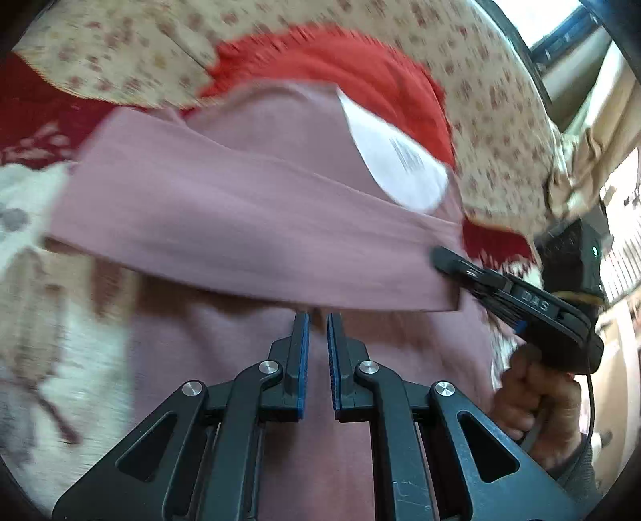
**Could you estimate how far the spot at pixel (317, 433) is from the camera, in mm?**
110 mm

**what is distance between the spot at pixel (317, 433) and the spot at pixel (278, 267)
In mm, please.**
95 mm

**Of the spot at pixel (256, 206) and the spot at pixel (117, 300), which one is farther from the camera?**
The spot at pixel (256, 206)

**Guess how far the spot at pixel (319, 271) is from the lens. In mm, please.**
148 mm

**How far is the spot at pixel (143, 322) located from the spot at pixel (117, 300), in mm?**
20 mm

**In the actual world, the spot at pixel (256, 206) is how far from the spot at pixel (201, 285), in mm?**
56 mm

